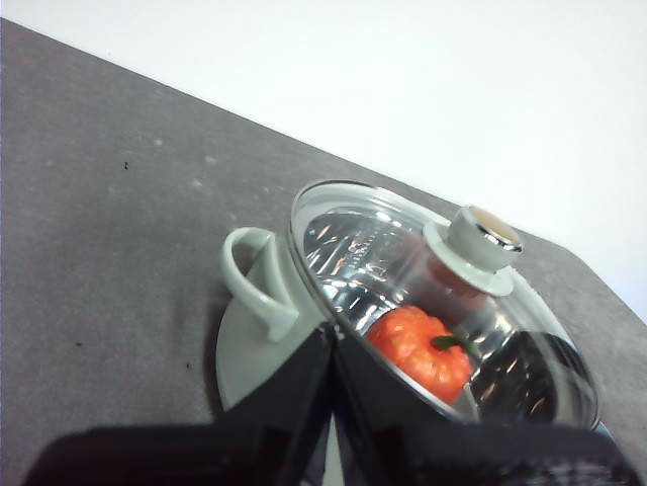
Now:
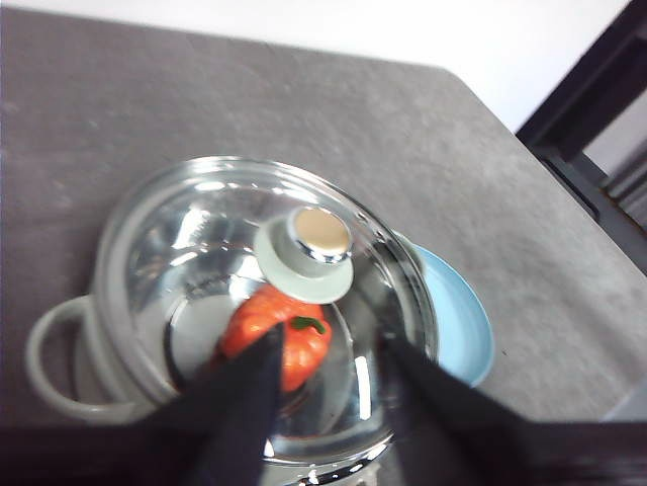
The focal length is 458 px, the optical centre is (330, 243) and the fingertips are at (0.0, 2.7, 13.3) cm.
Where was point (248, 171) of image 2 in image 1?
[409, 212]
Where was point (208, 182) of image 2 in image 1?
[378, 210]
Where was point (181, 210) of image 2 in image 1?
[351, 224]
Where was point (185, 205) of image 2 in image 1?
[356, 221]
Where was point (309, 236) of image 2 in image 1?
[484, 224]
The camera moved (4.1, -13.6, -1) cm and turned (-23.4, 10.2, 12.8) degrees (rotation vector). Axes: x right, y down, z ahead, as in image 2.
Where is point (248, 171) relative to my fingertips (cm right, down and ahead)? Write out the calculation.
Same point in image 1: (409, 212)
Lens distortion: small
Corrected for the turn = (409, 212) rotated by (23.4, -10.2, -12.8) degrees = (298, 0)
Shift in y = 0 - 171 = -171 px
Pixels from centre = 0 - 243 = -243 px
Depth = (focal length * move down - pixels from centre * move ahead) / shift = (458 * (-13.6) - (-243) * (-1)) / (-171) = (-6228.8 - 243) / (-171) = -6471.8 / (-171) = 37.8 cm
Right of the camera = (x - centre x) * depth / focal length = (248 - 330) * 37.8 / 458 = -6.8 cm
Down from the camera = (y - centre y) * depth / focal length = (171 - 243) * 37.8 / 458 = -5.9 cm
Offset = (right, down, depth) - fingertips = (-6.8, -5.9, 37.8) - (0.0, 2.7, 13.3) = (-6.8, -8.6, 24.5) cm
Between the fingers? no
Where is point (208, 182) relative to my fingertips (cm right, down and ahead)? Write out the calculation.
Same point in image 1: (378, 210)
Lens distortion: small
Corrected for the turn = (378, 210) rotated by (23.4, -10.2, -12.8) degrees = (264, 4)
Shift in y = 4 - 182 = -178 px
Pixels from centre = 4 - 243 = -239 px
Depth = (focal length * move down - pixels from centre * move ahead) / shift = (458 * (-13.6) - (-239) * (-1)) / (-178) = (-6228.8 - 239) / (-178) = -6467.8 / (-178) = 36.3 cm
Right of the camera = (x - centre x) * depth / focal length = (208 - 330) * 36.3 / 458 = -9.7 cm
Down from the camera = (y - centre y) * depth / focal length = (182 - 243) * 36.3 / 458 = -4.8 cm
Offset = (right, down, depth) - fingertips = (-9.7, -4.8, 36.3) - (0.0, 2.7, 13.3) = (-9.7, -7.5, 23.0) cm
Between the fingers? no
